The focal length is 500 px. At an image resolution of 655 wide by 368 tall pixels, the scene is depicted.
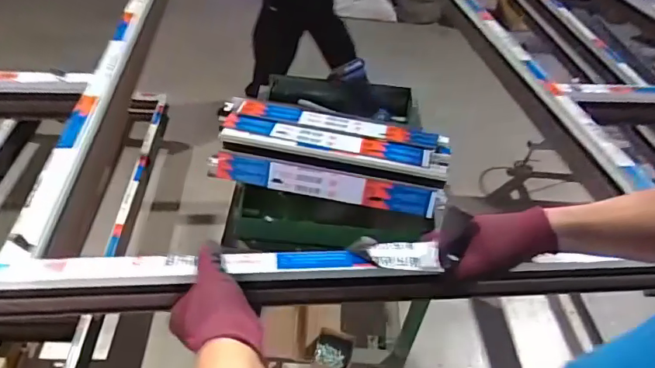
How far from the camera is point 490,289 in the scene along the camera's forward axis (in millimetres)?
640

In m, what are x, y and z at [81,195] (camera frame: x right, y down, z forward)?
(-1.129, 0.052, 2.284)

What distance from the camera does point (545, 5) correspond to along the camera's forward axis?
86.83 inches

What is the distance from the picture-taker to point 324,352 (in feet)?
4.72

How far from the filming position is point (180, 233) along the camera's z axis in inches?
82.36

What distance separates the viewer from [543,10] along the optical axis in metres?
2.21

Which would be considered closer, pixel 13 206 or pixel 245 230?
pixel 245 230

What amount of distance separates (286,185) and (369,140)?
24.6 cm

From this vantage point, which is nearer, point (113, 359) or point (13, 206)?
point (113, 359)

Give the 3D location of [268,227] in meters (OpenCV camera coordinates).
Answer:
(-0.133, 0.096, 1.117)

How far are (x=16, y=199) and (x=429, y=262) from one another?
6.046 ft

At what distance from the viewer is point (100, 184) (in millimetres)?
2337

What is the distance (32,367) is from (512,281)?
4.761 feet

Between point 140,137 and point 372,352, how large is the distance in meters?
1.53

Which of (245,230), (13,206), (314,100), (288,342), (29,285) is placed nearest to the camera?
(29,285)

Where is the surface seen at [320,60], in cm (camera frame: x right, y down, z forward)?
(-4.1, -69.0, 277.8)

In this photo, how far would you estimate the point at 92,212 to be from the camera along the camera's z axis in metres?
2.32

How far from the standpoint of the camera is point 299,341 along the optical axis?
4.697 ft

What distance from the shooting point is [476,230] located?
1.932ft

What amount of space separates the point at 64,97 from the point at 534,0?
203.7 cm

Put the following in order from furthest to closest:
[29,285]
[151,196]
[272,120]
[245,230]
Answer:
1. [151,196]
2. [272,120]
3. [245,230]
4. [29,285]

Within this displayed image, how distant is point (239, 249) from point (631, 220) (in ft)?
2.57

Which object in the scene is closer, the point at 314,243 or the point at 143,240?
the point at 314,243
